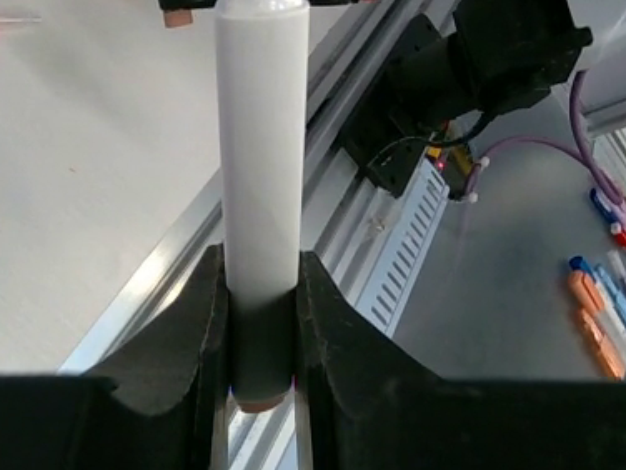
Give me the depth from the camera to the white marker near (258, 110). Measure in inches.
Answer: 3.5
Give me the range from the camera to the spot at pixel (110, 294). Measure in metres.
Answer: 0.326
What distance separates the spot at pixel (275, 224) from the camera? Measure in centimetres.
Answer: 10.3
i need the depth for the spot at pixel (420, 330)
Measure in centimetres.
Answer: 49.2
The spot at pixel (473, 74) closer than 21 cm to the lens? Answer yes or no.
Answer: No.
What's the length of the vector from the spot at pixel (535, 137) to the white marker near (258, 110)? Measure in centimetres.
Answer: 66.9
